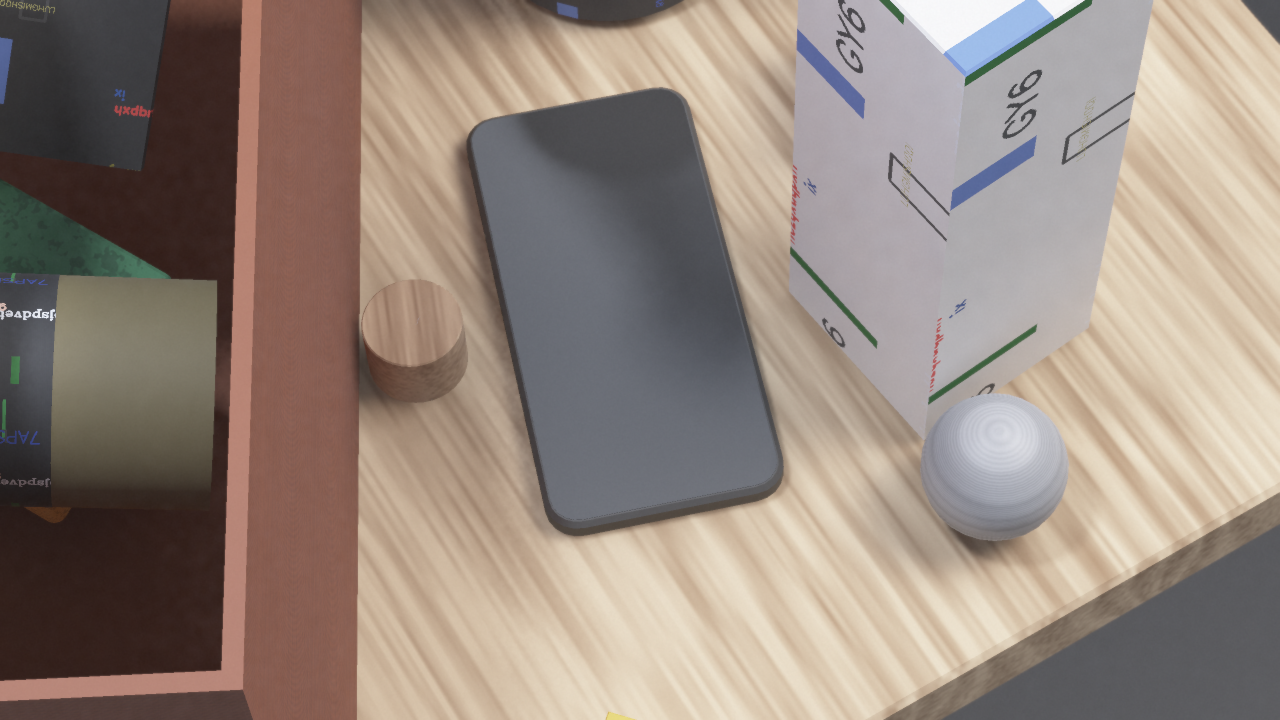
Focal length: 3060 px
### From where this photo was taken, how far away is the phone at (622, 313)?
A) 271 cm B) 93 cm C) 462 cm D) 159 cm
B

### What depth would a depth sensor at the camera report for pixel (1258, 489)?
A) 90 cm B) 144 cm C) 57 cm D) 36 cm
A

### Report the depth value at the cylinder at (415, 340).
A) 46 cm B) 179 cm C) 91 cm D) 350 cm
C

### Guess how far the ball at (994, 467) is from the lens.
A) 154 cm B) 86 cm
B

### The cylinder at (415, 340) to the phone at (622, 313), how far?
A) 12 cm B) 7 cm C) 4 cm
B

### how far is it pixel (729, 417) to the ball at (994, 467)
A) 5 cm B) 1 cm C) 2 cm D) 9 cm
D

### I want to know how far pixel (785, 125) is from the camera.
A) 97 cm B) 154 cm
A

